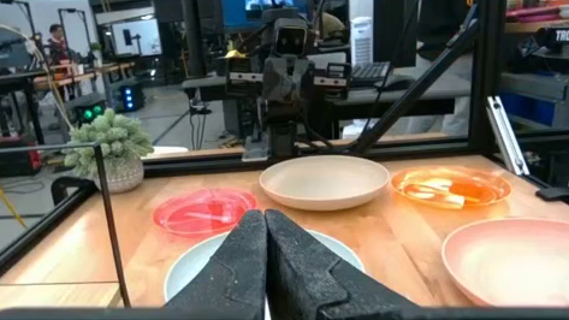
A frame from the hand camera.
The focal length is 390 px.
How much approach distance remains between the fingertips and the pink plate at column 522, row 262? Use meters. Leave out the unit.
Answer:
0.231
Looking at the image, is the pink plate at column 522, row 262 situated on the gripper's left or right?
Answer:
right
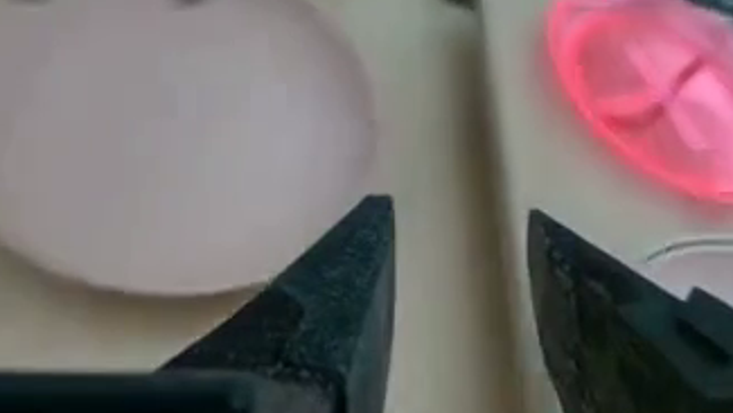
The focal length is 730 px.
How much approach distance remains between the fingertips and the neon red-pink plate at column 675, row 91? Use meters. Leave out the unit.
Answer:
0.278
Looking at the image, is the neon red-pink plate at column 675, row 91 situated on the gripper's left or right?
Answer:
right
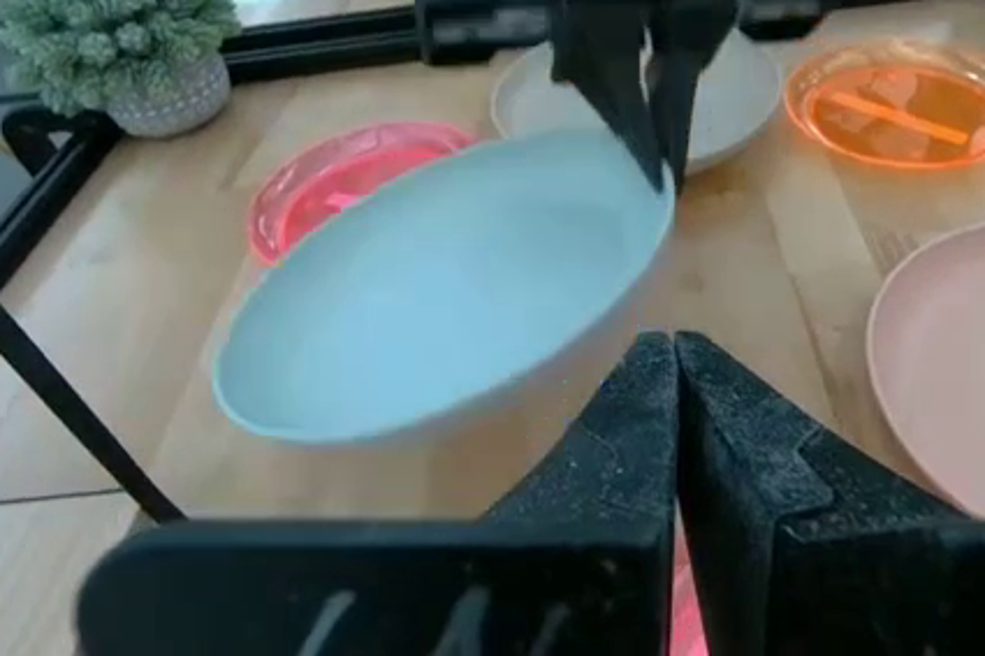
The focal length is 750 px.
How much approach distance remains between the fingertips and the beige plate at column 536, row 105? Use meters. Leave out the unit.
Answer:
0.440
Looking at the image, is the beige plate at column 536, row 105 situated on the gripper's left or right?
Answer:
left
